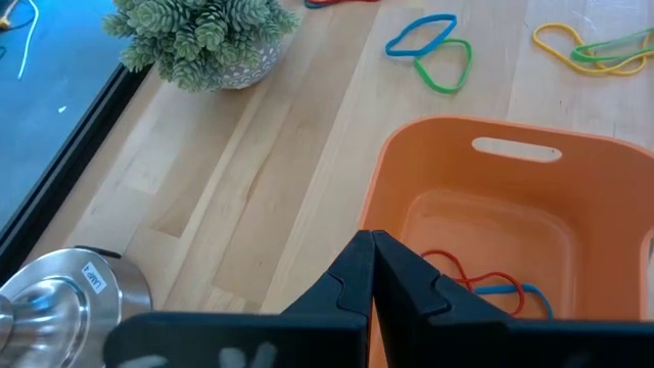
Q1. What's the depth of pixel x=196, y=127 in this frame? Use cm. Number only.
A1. 33.0

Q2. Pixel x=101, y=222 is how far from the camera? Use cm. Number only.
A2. 30.3

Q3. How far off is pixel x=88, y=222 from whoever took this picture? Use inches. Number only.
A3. 12.1

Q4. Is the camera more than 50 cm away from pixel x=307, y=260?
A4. no

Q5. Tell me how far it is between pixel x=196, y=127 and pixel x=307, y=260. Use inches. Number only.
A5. 7.1

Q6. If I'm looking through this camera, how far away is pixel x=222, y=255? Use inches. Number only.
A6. 10.5

